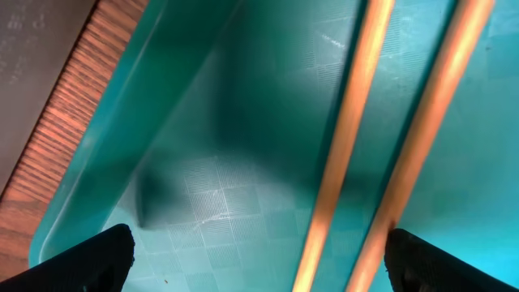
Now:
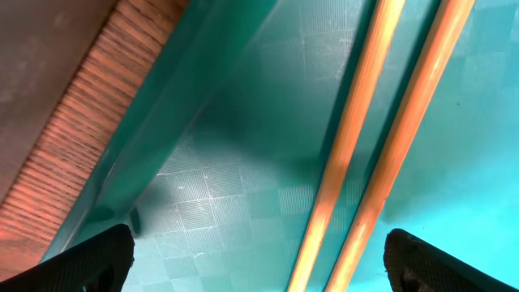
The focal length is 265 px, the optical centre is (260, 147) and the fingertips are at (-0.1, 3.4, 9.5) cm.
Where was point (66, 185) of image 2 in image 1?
[75, 144]
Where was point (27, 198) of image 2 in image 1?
[40, 157]
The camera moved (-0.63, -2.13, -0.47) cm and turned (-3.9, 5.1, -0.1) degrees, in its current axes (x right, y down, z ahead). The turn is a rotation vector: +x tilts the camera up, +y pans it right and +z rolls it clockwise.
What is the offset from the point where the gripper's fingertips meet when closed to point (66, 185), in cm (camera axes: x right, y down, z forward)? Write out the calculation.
In image 1: (75, 144)
Lens distortion: small
Without the rotation = (75, 144) rotated by (3.9, -5.1, 0.1) degrees = (37, 125)
Parallax in y = 125 - 185 = -60 px
Pixels from centre = 125 - 147 = -22 px
Depth = (focal length * move down - pixels from centre * move ahead) / parallax = (265 * (-2.13) - (-22) * (-0.47)) / (-60) = (-564.45 - 10.34) / (-60) = -574.79 / (-60) = 9.6 cm
Right of the camera = (x - centre x) * depth / focal length = (66 - 260) * 9.6 / 265 = -7.0 cm
Down from the camera = (y - centre y) * depth / focal length = (185 - 147) * 9.6 / 265 = 1.4 cm
From the fingertips = (right, down, depth) - fingertips = (-7.0, 1.4, 9.6) - (-0.1, 3.4, 9.5) = (-6.9, -2.0, 0.1) cm
Between the fingers? no
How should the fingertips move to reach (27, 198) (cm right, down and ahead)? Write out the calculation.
In image 1: (40, 157)
Lens distortion: small
Without the rotation = (40, 157) rotated by (3.9, -5.1, 0.1) degrees = (-3, 139)
Parallax in y = 139 - 198 = -59 px
Pixels from centre = 139 - 147 = -8 px
Depth = (focal length * move down - pixels from centre * move ahead) / parallax = (265 * (-2.13) - (-8) * (-0.47)) / (-59) = (-564.45 - 3.76) / (-59) = -568.21 / (-59) = 9.6 cm
Right of the camera = (x - centre x) * depth / focal length = (27 - 260) * 9.6 / 265 = -8.4 cm
Down from the camera = (y - centre y) * depth / focal length = (198 - 147) * 9.6 / 265 = 1.8 cm
From the fingertips = (right, down, depth) - fingertips = (-8.4, 1.8, 9.6) - (-0.1, 3.4, 9.5) = (-8.3, -1.6, 0.1) cm
Between the fingers? no
